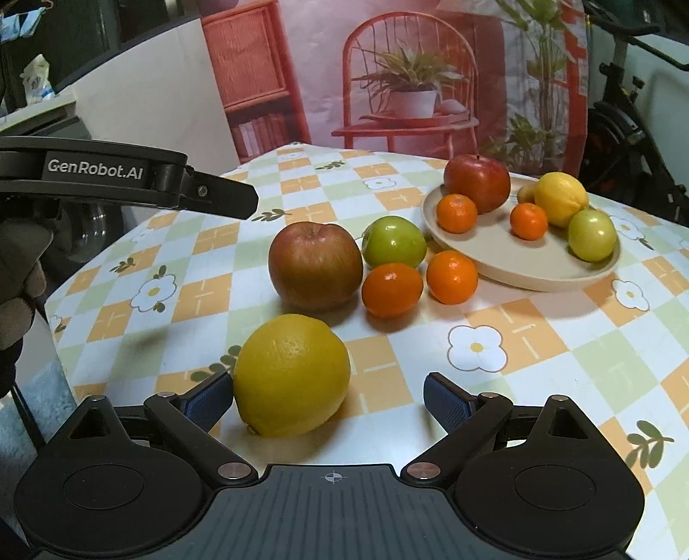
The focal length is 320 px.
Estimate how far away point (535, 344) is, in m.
0.177
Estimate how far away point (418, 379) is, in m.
0.177
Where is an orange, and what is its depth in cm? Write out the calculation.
Location: (451, 273)
Edges: (430, 260), (472, 295)
Span in the image = √((472 − 430)² + (295 − 260)²) = 55 px
True span ≈ 3.7 cm
Distance = focal length × true span / span in the image = 320 × 3.7 / 55 = 21.5 cm
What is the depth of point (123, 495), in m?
0.042
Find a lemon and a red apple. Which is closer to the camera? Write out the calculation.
Lemon: pixel (290, 380), depth ≈ 11.9 cm
Red apple: pixel (314, 261), depth ≈ 20.1 cm
Comparison: 11.9 < 20.1
Answer: lemon
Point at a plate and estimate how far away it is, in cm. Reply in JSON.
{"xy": [544, 265], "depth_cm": 22.6}
